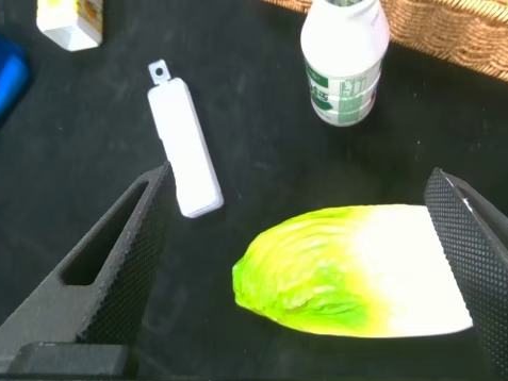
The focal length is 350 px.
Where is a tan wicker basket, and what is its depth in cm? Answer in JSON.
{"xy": [503, 37], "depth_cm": 23.0}
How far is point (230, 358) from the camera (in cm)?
27.5
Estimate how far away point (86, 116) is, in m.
0.339
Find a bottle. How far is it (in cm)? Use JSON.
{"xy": [346, 33], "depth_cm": 18.1}
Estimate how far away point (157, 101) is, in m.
0.313
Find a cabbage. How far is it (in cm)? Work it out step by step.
Position in the image: (344, 272)
Edges: (348, 206), (353, 335)
Size in the image = sqrt((353 - 348)**2 + (335 - 206)**2) = 129 px
Actual size ~ 8.3 cm
Depth = focal length * actual size / size in the image = 350 * 8.3 / 129 = 22.5 cm
